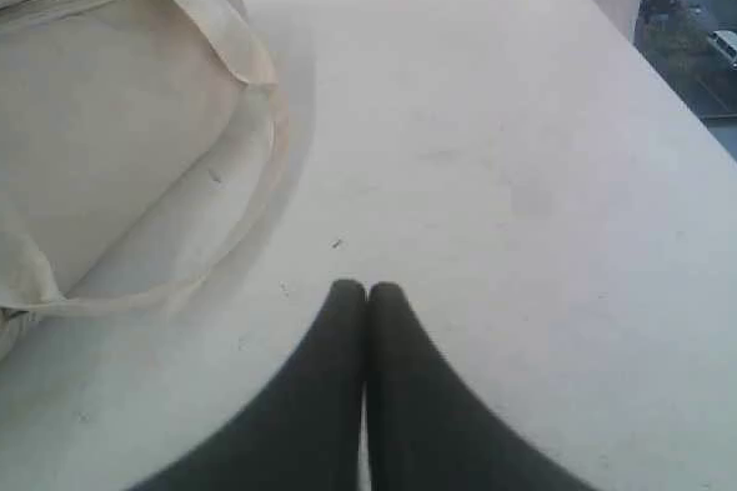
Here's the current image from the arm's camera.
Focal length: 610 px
### Is the duffel bag at (x=95, y=116) to the gripper's left or to its right?
A. left
B. right
A. left

### Please estimate how far the duffel bag at (x=95, y=116) lies ahead of the gripper tips along its pointing axis.
A. 1.952 m
B. 0.462 m
C. 0.950 m
D. 0.225 m
D. 0.225 m

